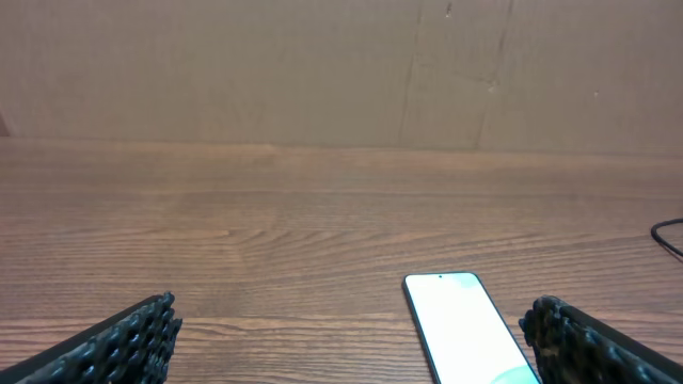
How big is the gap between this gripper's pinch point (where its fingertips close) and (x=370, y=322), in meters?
0.216

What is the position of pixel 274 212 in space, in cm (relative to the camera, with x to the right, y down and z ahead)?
(-8.4, 2.5, 42.9)

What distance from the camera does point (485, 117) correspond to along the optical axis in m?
0.621

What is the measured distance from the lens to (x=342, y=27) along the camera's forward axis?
53.7 centimetres

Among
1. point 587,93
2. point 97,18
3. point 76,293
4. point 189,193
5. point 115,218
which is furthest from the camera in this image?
point 587,93

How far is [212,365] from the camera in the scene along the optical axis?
0.837 ft

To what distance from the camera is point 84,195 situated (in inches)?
17.21

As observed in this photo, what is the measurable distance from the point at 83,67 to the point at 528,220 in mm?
694

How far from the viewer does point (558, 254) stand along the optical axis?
0.390 meters

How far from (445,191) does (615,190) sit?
10.92 inches

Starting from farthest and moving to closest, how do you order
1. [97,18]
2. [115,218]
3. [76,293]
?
[97,18], [115,218], [76,293]

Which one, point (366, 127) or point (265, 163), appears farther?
point (366, 127)

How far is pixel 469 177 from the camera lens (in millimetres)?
545

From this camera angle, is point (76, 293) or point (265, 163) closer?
point (76, 293)

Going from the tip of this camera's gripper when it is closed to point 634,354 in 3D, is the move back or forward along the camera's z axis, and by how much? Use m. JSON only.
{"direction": "back", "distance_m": 0.033}

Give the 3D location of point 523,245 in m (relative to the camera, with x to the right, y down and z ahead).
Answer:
(0.210, 0.062, 0.400)

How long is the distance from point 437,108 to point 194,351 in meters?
0.518

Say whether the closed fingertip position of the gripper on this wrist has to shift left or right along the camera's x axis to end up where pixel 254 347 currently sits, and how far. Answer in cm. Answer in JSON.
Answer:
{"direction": "left", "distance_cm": 6.8}

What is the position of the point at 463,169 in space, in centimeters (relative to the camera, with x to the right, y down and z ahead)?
(20.0, -3.9, 57.1)

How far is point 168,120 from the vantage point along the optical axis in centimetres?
58.5

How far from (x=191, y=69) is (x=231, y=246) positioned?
33.5 cm

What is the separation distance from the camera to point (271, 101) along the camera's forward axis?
0.583 metres

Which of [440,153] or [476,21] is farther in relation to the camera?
[440,153]

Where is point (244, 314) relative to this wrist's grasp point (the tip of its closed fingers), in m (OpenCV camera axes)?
(-0.083, 0.070, 0.201)

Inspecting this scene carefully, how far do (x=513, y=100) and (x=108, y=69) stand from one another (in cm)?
67.7

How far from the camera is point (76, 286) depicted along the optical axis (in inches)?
12.25

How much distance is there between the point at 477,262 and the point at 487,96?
13.92 inches
